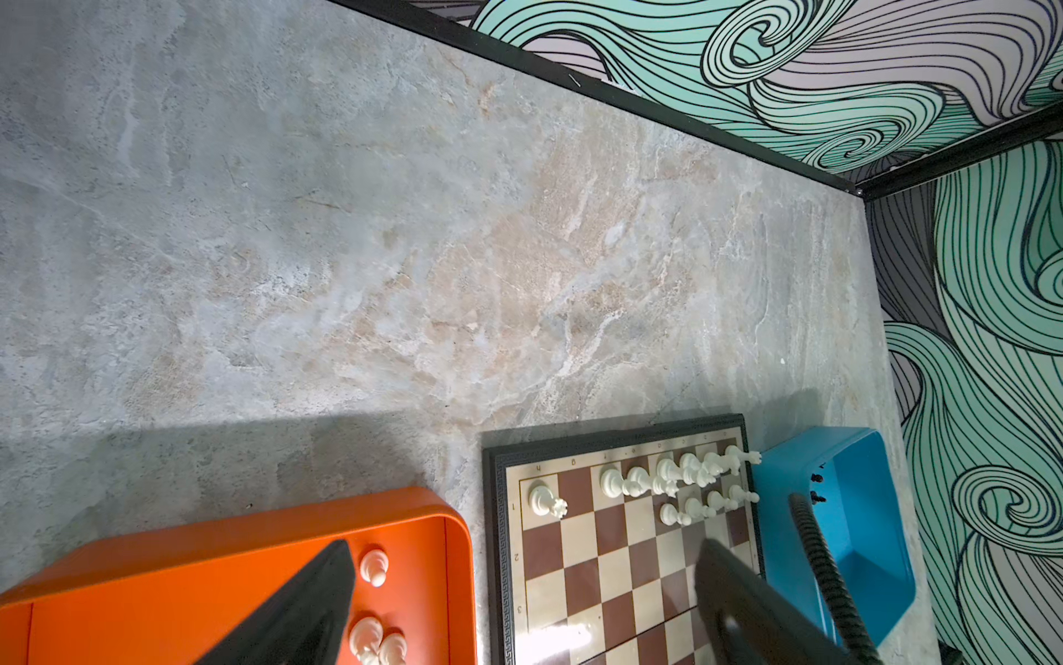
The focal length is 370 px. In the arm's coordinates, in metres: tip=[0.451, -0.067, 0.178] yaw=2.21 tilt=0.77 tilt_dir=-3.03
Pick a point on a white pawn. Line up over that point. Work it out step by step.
White pawn: pixel (544, 504)
Where the gripper would land: (405, 470)
Offset right in the picture ≈ 0.089 m
Offset up in the picture ≈ -0.023 m
Picture right, in the arm's axes = (cos(yaw), sin(yaw)) = (cos(2.21), sin(2.21)) = (-0.597, 0.803)
Picture up, in the arm's axes = (-sin(yaw), cos(yaw)) = (-0.803, -0.597)
Move = offset right × picture right + offset up × picture up = 0.089 × (-0.597, 0.803) + (-0.023) × (-0.803, -0.597) = (-0.035, 0.085) m
New position = tip + move = (0.451, -0.067) + (-0.035, 0.085) = (0.416, 0.018) m
Length of the move = √((-0.035)² + 0.085²) = 0.092 m
Lined up to begin with (within 0.02 m)? 0.092 ≥ 0.02, so no
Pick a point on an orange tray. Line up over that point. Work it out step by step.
Orange tray: pixel (142, 599)
Where the gripper would land: (405, 470)
Offset right in the picture ≈ -0.121 m
Offset up in the picture ≈ -0.047 m
Picture right, in the arm's axes = (cos(yaw), sin(yaw)) = (cos(2.21), sin(2.21)) = (-0.597, 0.803)
Picture up, in the arm's axes = (-sin(yaw), cos(yaw)) = (-0.803, -0.597)
Move = offset right × picture right + offset up × picture up = -0.121 × (-0.597, 0.803) + (-0.047) × (-0.803, -0.597) = (0.110, -0.069) m
New position = tip + move = (0.451, -0.067) + (0.110, -0.069) = (0.561, -0.136) m
Length of the move = √(0.110² + (-0.069)²) = 0.130 m
Lined up to begin with (within 0.02 m)? 0.130 ≥ 0.02, so no
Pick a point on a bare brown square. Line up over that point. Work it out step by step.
Bare brown square: pixel (544, 559)
Where the gripper would land: (405, 470)
Offset right in the picture ≈ 0.094 m
Offset up in the picture ≈ -0.061 m
Picture right, in the arm's axes = (cos(yaw), sin(yaw)) = (cos(2.21), sin(2.21)) = (-0.597, 0.803)
Picture up, in the arm's axes = (-sin(yaw), cos(yaw)) = (-0.803, -0.597)
Move = offset right × picture right + offset up × picture up = 0.094 × (-0.597, 0.803) + (-0.061) × (-0.803, -0.597) = (-0.007, 0.112) m
New position = tip + move = (0.451, -0.067) + (-0.007, 0.112) = (0.444, 0.045) m
Length of the move = √((-0.007)² + 0.112²) = 0.112 m
Lined up to begin with (within 0.02 m)? 0.112 ≥ 0.02, so no
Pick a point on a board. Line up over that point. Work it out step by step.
Board: pixel (592, 580)
Where the gripper would land: (405, 470)
Offset right in the picture ≈ 0.136 m
Offset up in the picture ≈ -0.081 m
Picture right, in the arm's axes = (cos(yaw), sin(yaw)) = (cos(2.21), sin(2.21)) = (-0.597, 0.803)
Picture up, in the arm's axes = (-sin(yaw), cos(yaw)) = (-0.803, -0.597)
Move = offset right × picture right + offset up × picture up = 0.136 × (-0.597, 0.803) + (-0.081) × (-0.803, -0.597) = (-0.016, 0.158) m
New position = tip + move = (0.451, -0.067) + (-0.016, 0.158) = (0.435, 0.091) m
Length of the move = √((-0.016)² + 0.158²) = 0.159 m
Lined up to begin with (within 0.02 m)? 0.159 ≥ 0.02, so no
